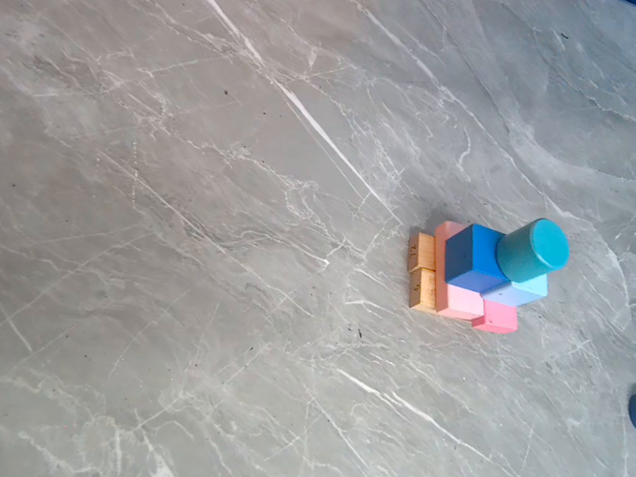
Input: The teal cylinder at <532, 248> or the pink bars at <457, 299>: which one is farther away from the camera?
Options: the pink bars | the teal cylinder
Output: the pink bars
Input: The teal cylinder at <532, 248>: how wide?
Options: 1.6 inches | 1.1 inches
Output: 1.1 inches
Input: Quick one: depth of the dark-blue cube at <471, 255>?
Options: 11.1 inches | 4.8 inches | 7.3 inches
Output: 11.1 inches
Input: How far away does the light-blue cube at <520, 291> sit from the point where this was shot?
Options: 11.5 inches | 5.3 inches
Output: 11.5 inches
